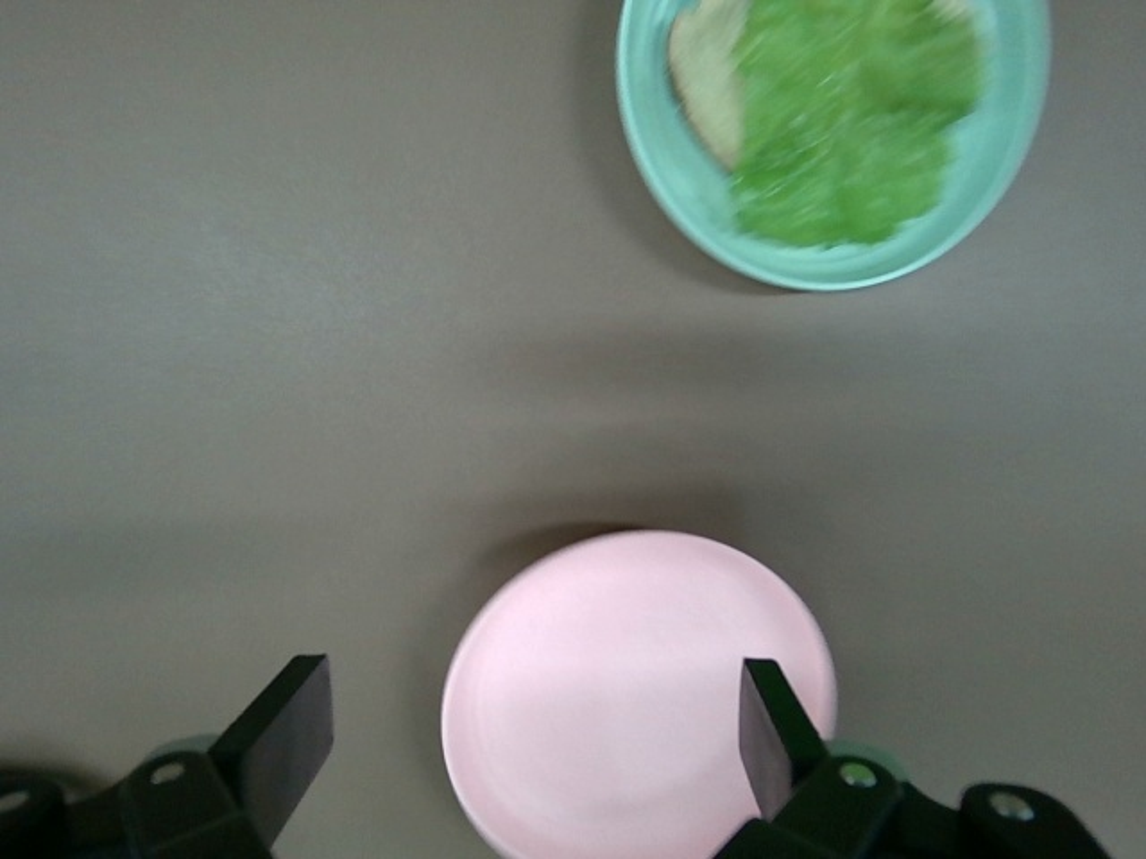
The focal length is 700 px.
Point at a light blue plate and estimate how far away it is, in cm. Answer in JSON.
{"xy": [683, 174], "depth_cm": 32.6}
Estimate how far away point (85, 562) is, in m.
0.337
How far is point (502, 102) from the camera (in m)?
0.323
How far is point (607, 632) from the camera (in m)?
0.361
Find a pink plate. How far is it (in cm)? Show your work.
Pixel: (591, 705)
Edge pixels: (444, 695), (835, 695)
Size in the image = 835 - 444 = 391 px
Real size: about 19.9 cm
Distance from the camera = focal length * real size / size in the image = 700 * 19.9 / 391 = 35.6 cm
